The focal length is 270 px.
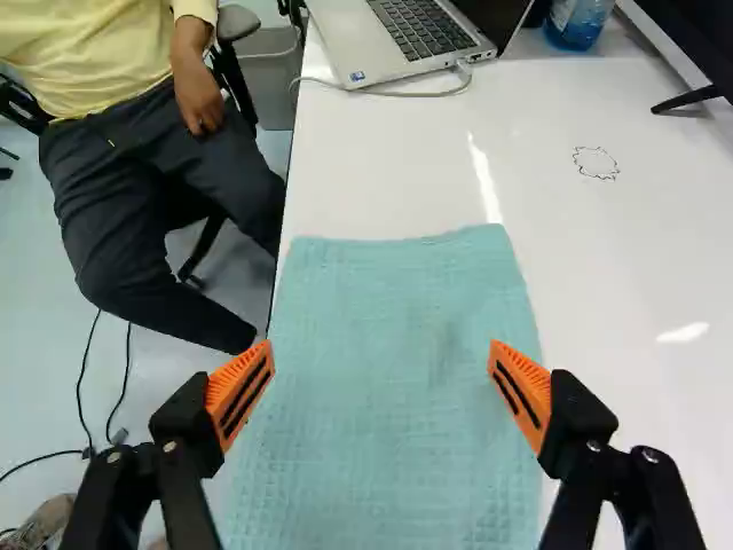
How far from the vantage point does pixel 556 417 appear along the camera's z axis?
0.111 m

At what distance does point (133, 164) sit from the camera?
608 millimetres

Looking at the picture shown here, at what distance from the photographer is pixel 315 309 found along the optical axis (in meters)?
0.225

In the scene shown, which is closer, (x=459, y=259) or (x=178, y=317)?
(x=459, y=259)

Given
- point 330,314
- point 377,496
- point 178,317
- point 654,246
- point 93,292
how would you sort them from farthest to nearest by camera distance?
point 178,317
point 93,292
point 654,246
point 330,314
point 377,496

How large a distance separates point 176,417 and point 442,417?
0.151 m

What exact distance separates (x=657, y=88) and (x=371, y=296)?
19.04 inches

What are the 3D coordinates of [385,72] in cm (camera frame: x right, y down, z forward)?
(1.1, -28.6, 36.1)

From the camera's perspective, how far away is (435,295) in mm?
225

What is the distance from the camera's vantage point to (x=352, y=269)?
0.789 ft

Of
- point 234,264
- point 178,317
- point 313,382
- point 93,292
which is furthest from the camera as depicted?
point 234,264

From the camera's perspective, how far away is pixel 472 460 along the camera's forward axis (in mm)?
174

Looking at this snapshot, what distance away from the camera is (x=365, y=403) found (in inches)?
7.55

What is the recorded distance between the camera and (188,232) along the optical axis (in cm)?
125.0

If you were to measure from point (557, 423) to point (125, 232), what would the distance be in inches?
31.00

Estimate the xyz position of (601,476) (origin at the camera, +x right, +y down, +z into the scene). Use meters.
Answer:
(0.078, 0.066, 0.092)

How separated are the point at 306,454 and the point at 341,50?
0.497 meters

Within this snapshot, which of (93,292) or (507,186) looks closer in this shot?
(507,186)

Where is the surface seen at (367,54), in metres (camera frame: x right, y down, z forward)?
(-0.014, -0.329, 0.381)

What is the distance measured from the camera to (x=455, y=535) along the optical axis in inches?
6.22

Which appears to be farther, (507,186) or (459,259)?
(507,186)

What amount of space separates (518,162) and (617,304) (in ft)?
0.573
